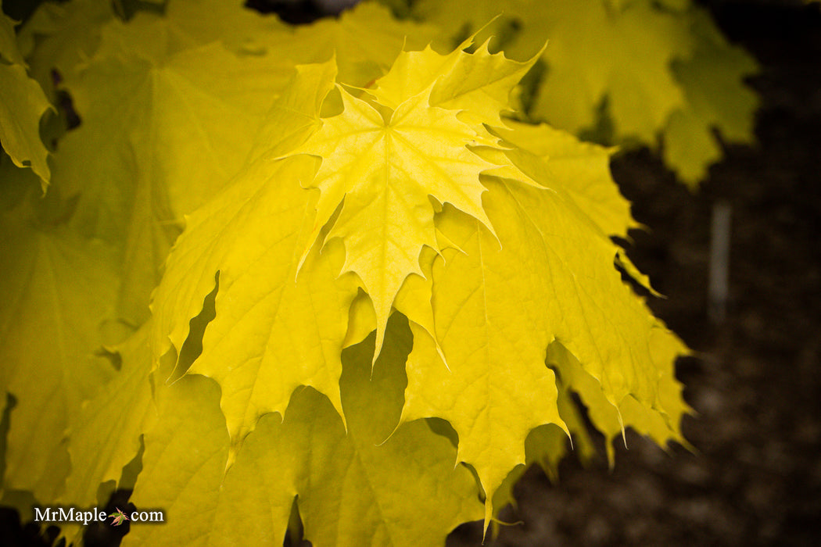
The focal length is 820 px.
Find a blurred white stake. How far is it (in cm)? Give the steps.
Location: (718, 262)
Endpoints: (717, 323), (722, 201)
Size in the image = √((722 - 717)² + (323 - 201)²) = 122 px
Real size ≈ 17.0 cm
Distance = focal length × real size / size in the image = 820 × 17.0 / 122 = 114.3 cm
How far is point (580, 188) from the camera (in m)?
0.347
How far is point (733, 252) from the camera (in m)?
1.207
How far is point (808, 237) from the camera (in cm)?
120.0
